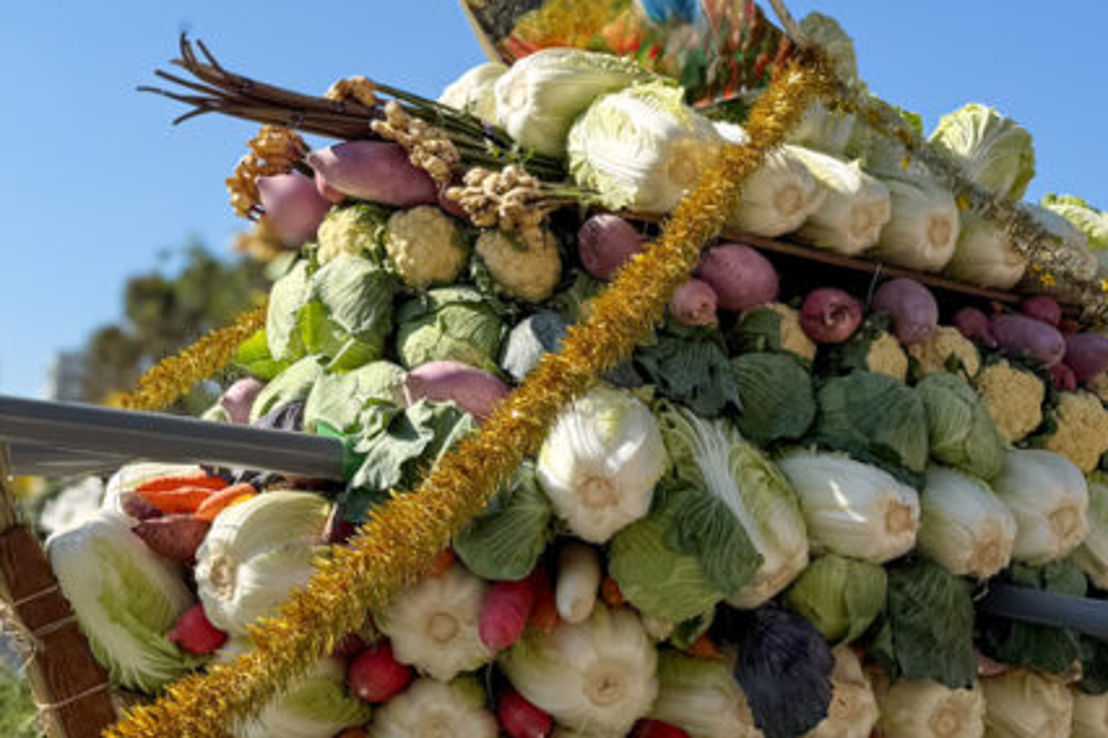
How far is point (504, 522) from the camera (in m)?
4.11
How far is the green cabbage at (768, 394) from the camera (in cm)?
459.4
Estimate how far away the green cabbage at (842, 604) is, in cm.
440.6
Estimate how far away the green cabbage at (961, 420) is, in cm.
478.9
